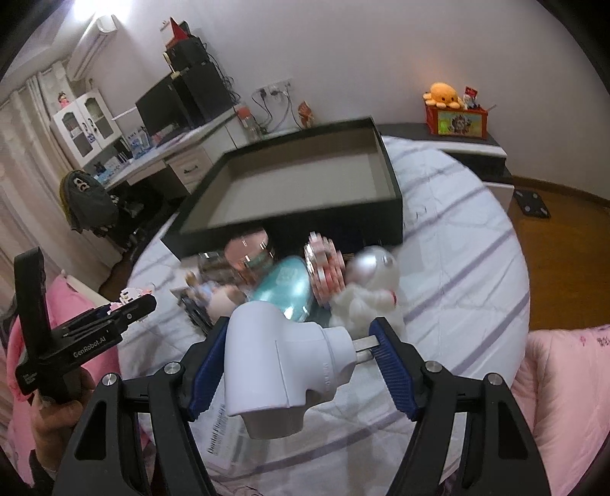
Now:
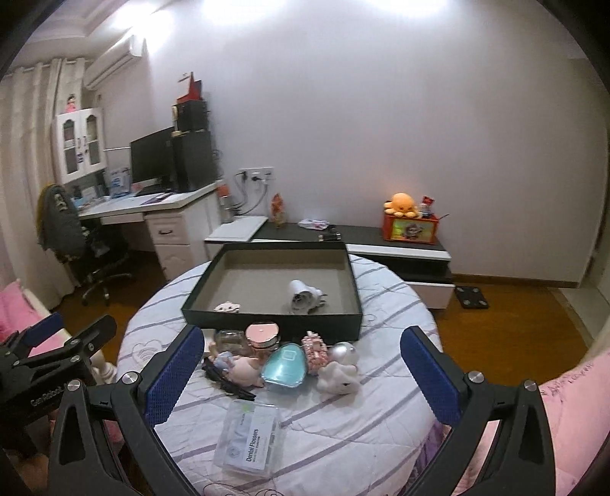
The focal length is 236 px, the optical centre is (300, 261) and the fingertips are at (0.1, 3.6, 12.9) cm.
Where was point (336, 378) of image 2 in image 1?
[357, 317]
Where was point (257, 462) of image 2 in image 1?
[220, 457]
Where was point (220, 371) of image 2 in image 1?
[201, 311]
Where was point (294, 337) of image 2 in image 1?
[300, 247]
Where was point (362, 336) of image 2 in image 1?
[407, 238]
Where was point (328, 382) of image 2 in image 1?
[345, 322]
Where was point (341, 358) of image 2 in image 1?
[368, 277]
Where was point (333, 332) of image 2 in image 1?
[360, 232]
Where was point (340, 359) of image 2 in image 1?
[367, 280]
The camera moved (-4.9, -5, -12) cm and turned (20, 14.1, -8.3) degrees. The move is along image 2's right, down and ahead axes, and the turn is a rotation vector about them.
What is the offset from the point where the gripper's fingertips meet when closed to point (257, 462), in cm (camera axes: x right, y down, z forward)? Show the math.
Match in image 1: (220, 457)
Lens distortion: too large to triangulate
Depth ≈ 16.2 cm
Right of the camera ≈ -4.2 cm
Down from the camera ≈ 19.2 cm
From the fingertips = (right, down, depth) - fingertips = (-4.2, 19.2, 16.2) - (0.1, 3.6, 12.9) = (-4.3, 15.6, 3.3) cm
Would the fingertips close on that exact spot? no
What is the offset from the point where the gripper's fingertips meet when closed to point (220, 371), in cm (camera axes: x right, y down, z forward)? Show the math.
Match in image 1: (201, 311)
Lens distortion: large, but it mostly cancels out here
Without the rotation = (201, 311) rotated by (-20, -14.1, 8.3) degrees = (83, 400)
Shift in x = 83 - 220 = -137 px
Pixels from centre = 83 - 300 = -217 px
Depth = (focal length · move right - pixels from centre · move ahead) / shift = (236 · (-4.9) - (-217) · (-12)) / (-137) = (-1156.4 - 2604) / (-137) = -3760.4 / (-137) = 27.4 cm
Right of the camera ≈ -10.5 cm
Down from the camera ≈ 14.4 cm
From the fingertips = (right, down, depth) - fingertips = (-10.5, 14.4, 27.4) - (0.1, 3.6, 12.9) = (-10.6, 10.8, 14.5) cm
Would the fingertips close on that exact spot? no
